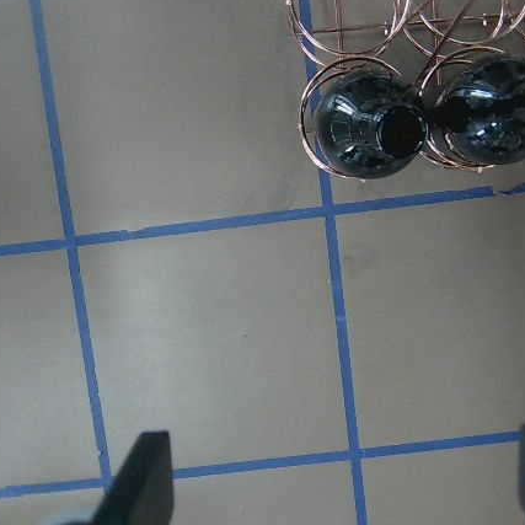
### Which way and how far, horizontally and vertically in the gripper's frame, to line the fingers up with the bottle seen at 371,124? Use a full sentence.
In the gripper's own frame, pointing the fingers straight at the bottle seen at 371,124 calls for a shift of 2.4 centimetres to the right and 9.9 centimetres up.

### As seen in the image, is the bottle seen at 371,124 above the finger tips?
Yes.

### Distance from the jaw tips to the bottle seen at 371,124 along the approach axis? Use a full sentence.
Measured along the approach axis, the fingertips are short of the bottle seen at 371,124 by 13.1 centimetres.

